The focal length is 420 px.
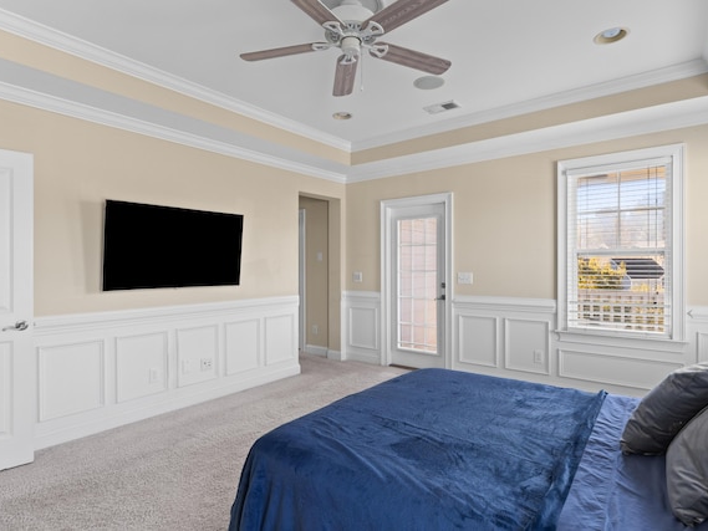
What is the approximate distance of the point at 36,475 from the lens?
2629 millimetres

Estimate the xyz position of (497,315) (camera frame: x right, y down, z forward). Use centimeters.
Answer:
(155, 54, 461)

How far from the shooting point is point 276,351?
4.87m

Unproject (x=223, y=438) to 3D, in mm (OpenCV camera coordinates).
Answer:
(-1007, 1332, 3215)

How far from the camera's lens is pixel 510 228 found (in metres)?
4.54

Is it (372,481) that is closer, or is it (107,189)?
(372,481)

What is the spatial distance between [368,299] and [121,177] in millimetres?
3278

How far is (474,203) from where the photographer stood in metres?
4.79

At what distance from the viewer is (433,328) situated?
516 centimetres

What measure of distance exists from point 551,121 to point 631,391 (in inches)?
101

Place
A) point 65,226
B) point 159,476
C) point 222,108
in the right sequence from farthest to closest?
1. point 222,108
2. point 65,226
3. point 159,476

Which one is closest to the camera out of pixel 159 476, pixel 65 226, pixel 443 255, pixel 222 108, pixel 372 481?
pixel 372 481

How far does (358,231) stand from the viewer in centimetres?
574

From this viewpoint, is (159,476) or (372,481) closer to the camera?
(372,481)

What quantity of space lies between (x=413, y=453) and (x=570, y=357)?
10.6 feet

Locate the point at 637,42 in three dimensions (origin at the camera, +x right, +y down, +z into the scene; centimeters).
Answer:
(195, -153, 295)

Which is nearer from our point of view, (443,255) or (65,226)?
(65,226)

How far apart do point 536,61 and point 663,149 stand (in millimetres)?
1520

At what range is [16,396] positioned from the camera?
2.76 meters

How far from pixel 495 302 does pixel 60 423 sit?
162 inches

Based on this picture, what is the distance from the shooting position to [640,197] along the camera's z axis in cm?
386

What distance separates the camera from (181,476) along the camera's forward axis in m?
2.63

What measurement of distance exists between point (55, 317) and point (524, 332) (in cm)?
424
